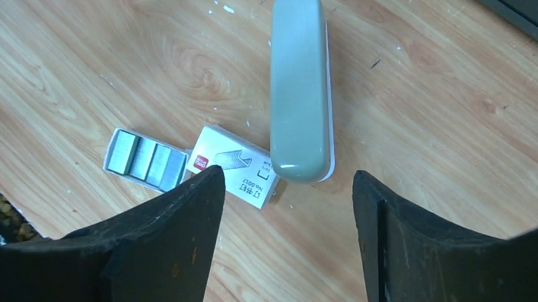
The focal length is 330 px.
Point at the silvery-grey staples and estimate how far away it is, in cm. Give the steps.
Pixel: (145, 160)
Endpoints: (136, 176), (148, 139)
Size in the image = sqrt((148 - 136)^2 + (176 - 139)^2) = 39 px
Actual size: about 2.7 cm
Depth = focal length * actual size / size in the image = 330 * 2.7 / 39 = 22.8 cm
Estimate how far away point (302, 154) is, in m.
0.153
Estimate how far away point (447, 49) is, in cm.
19.8
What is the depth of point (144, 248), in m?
0.074
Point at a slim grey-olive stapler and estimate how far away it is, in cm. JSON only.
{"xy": [300, 84], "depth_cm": 16.1}
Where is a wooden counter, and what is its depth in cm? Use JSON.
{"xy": [453, 128], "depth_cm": 19.5}
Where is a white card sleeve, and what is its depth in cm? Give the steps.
Pixel: (235, 167)
Endpoints: (195, 143), (275, 187)
Size in the image = sqrt((275 - 195)^2 + (187 - 143)^2) = 91 px
Actual size: about 5.7 cm
Depth = focal length * actual size / size in the image = 330 * 5.7 / 91 = 20.7 cm
